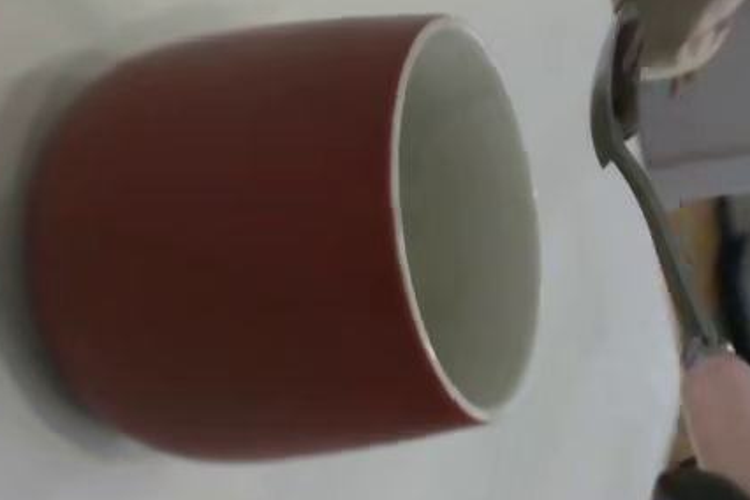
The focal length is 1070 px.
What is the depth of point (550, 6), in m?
0.564
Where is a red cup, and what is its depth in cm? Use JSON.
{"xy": [284, 213], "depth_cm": 18.8}
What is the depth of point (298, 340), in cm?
19.2
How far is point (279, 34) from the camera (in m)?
0.213
